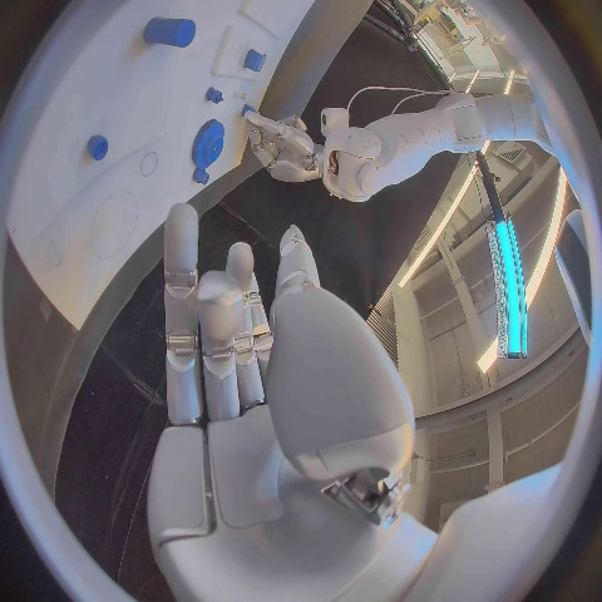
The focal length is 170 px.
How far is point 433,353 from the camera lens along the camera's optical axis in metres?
2.020

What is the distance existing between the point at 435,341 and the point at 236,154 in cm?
301.5

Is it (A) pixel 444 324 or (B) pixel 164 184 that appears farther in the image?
(A) pixel 444 324

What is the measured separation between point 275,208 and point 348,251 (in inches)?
21.05

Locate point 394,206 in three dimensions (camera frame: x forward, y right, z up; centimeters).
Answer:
(96.0, 67.0, 50.8)

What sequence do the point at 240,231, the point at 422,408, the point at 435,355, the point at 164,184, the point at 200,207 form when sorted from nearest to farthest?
the point at 164,184, the point at 200,207, the point at 240,231, the point at 422,408, the point at 435,355

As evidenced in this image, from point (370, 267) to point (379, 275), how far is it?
0.333 ft

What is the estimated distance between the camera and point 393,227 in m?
1.028

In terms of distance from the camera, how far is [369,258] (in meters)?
1.139

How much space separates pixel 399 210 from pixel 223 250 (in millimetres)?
1126

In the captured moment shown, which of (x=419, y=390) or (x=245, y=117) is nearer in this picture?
(x=245, y=117)

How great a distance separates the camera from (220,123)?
0.572ft

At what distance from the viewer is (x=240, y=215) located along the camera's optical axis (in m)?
0.914

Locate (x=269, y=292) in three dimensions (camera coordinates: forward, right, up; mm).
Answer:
(835, -129, 30)

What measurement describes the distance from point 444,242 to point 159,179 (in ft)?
10.345

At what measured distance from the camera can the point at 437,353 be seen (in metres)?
1.963

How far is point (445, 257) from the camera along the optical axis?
189.2 centimetres

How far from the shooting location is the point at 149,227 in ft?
0.557

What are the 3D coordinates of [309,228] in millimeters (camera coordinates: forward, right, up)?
(1029, 89, 361)

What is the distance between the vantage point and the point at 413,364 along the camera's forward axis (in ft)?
5.469

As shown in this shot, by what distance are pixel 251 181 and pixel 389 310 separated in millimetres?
1674

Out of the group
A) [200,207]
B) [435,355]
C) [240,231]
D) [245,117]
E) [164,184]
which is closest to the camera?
[164,184]
